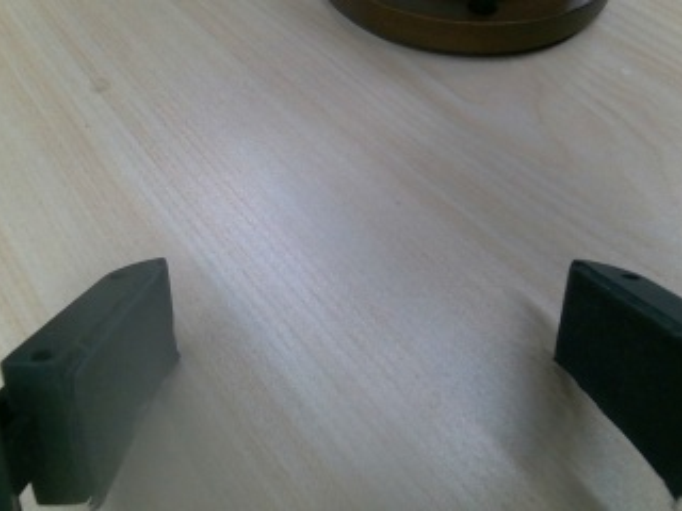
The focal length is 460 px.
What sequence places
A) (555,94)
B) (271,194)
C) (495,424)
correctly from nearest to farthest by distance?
(495,424), (271,194), (555,94)

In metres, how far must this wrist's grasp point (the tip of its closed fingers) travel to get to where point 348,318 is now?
0.012

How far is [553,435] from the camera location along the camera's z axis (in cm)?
9.4

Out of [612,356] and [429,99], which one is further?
[429,99]

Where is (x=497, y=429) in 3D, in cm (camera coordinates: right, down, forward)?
(3.2, 3.5, 9.4)

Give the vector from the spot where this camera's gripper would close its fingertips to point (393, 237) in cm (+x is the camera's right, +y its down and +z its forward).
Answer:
(0.8, -1.1, 0.2)

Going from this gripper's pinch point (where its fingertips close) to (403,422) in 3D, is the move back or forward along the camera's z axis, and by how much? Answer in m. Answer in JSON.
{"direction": "back", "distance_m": 0.018}

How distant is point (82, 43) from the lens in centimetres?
14.6

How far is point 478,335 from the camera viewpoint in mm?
104

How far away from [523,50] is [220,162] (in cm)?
9.8

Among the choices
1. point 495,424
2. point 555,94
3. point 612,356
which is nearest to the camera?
point 612,356

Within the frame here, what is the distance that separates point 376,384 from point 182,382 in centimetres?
4.1

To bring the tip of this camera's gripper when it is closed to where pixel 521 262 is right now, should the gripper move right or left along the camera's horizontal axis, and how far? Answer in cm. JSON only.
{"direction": "right", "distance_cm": 3.8}

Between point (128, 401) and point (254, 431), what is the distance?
2.9 cm

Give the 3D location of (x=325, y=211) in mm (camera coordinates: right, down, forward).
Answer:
(-4, -11, 118)

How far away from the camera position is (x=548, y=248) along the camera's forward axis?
0.377ft

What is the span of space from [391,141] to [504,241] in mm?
41

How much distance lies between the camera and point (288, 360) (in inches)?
3.91

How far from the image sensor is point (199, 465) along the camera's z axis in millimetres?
89

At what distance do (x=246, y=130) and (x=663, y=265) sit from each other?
11.2 centimetres

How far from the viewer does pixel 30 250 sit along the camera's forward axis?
10.9 centimetres

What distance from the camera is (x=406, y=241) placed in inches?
4.50

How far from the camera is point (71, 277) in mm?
106

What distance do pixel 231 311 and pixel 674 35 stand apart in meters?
0.167

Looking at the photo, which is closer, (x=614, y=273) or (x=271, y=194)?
(x=614, y=273)

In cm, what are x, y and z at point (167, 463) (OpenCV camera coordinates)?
(-3.4, 4.1, 8.9)

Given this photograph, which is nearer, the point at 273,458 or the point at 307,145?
the point at 273,458
